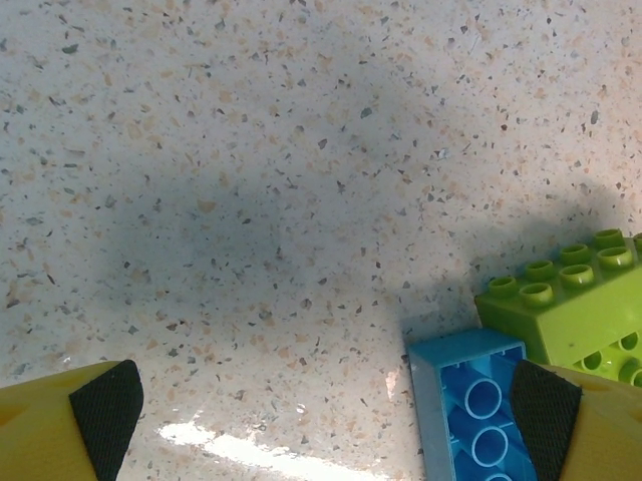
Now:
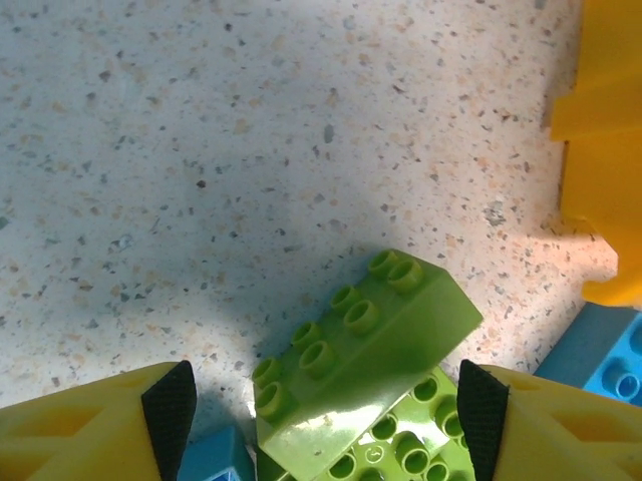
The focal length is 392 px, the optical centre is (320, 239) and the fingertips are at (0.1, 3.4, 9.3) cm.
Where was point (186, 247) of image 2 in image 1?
[482, 171]
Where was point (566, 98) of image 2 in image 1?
out of view
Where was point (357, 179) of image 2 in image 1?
[605, 158]
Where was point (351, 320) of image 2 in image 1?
[606, 255]
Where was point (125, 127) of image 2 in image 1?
[466, 69]
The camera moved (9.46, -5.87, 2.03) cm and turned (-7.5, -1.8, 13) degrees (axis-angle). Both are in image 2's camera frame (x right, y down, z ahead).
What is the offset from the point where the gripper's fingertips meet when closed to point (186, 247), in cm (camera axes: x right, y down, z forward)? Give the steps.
Same point in image 1: (482, 171)
Lens distortion: small
Without the rotation = (482, 171) rotated by (7.5, 1.8, -13) degrees = (477, 77)
Parallax in x = 477 - 186 = 291 px
Pixels from centre = 477 - 320 = 157 px
Depth = (focal length * move right - pixels from centre * move ahead) / parallax = (392 * 9.46 - 157 * 2.03) / 291 = (3708.32 - 318.71) / 291 = 3389.61 / 291 = 11.6 cm
Right of the camera = (x - centre x) * depth / focal length = (186 - 320) * 11.6 / 392 = -4.0 cm
Down from the camera = (y - centre y) * depth / focal length = (247 - 239) * 11.6 / 392 = 0.2 cm
From the fingertips = (right, down, depth) - fingertips = (-4.0, 0.2, 11.6) - (0.1, 3.4, 9.3) = (-4.1, -3.2, 2.3) cm
Is that point where the fingertips would close? no
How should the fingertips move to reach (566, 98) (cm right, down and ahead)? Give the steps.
Same point in image 1: out of view, so can't triangulate
Depth ~ 12.3 cm
Right of the camera = (x - centre x) * depth / focal length = (566 - 320) * 12.3 / 392 = 7.7 cm
Down from the camera = (y - centre y) * depth / focal length = (98 - 239) * 12.3 / 392 = -4.4 cm
From the fingertips = (right, down, depth) - fingertips = (7.7, -4.4, 12.3) - (0.1, 3.4, 9.3) = (7.6, -7.8, 3.0) cm
Is that point where the fingertips would close? no
